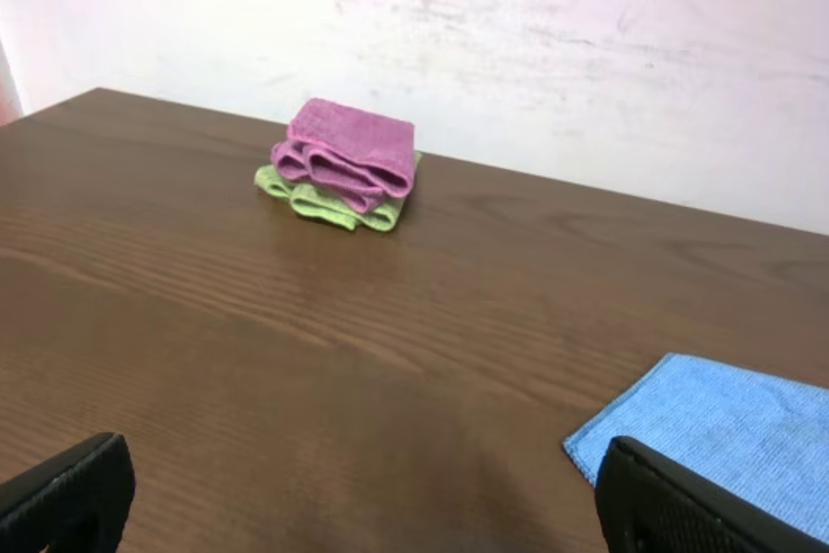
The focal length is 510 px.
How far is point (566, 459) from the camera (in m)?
0.285
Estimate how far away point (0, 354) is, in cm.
30.7
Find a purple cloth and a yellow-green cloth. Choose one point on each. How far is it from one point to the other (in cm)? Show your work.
Purple cloth: pixel (348, 151), depth ≈ 42.5 cm
Yellow-green cloth: pixel (314, 202), depth ≈ 44.2 cm
Offset across the image ≈ 5.1 cm
Depth offset = 44.2 - 42.5 = 1.7 cm
Straight-line distance = √(offset across the image² + depth offset²) = √(5.1² + 1.7²) = 5.4 cm
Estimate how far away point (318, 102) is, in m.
0.509
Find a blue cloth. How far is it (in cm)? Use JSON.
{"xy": [759, 430], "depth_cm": 31.2}
